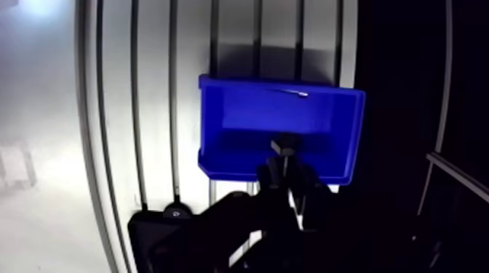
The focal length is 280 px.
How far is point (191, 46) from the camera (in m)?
0.315
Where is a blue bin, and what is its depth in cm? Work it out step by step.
Location: (253, 110)
Edge pixels: (202, 127), (358, 140)
Apparent size = √((358 - 202)² + (140 - 127)²) = 157 px
Real size ≈ 17.0 cm
Depth = focal length · real size / apparent size = 280 · 17.0 / 157 = 30.3 cm
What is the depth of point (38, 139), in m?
0.344
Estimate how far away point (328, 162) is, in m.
0.314
